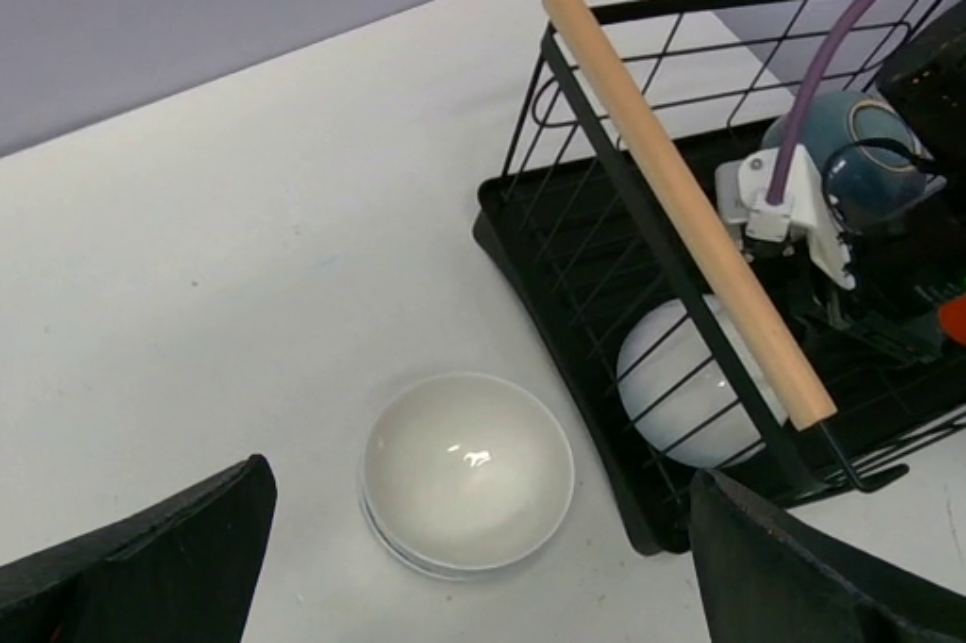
- distance from fingertips to the white bowl at <466, 466>: 12.1 inches
- the wooden handle at <710, 244> left or right of hand: Right
- distance, fingertips to the dish rack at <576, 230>: 17.4 inches
